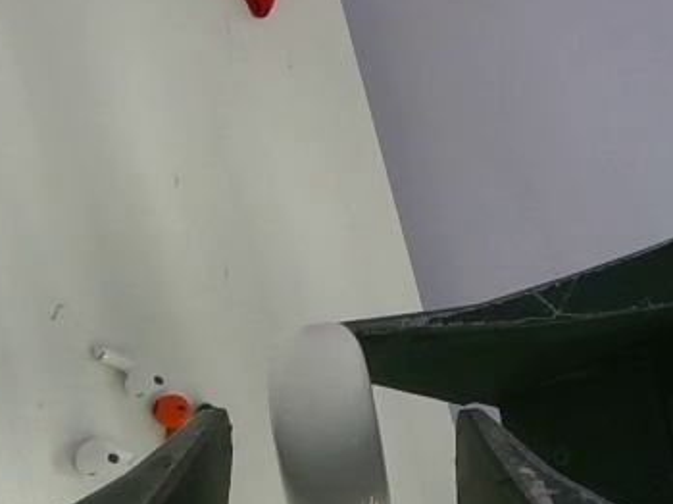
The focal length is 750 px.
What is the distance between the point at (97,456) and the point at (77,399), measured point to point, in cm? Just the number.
2.4

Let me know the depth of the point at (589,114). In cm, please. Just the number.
74.6

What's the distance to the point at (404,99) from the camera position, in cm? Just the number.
81.0

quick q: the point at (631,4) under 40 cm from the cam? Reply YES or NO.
NO

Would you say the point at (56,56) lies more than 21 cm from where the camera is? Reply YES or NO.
YES

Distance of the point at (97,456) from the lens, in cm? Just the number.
28.6

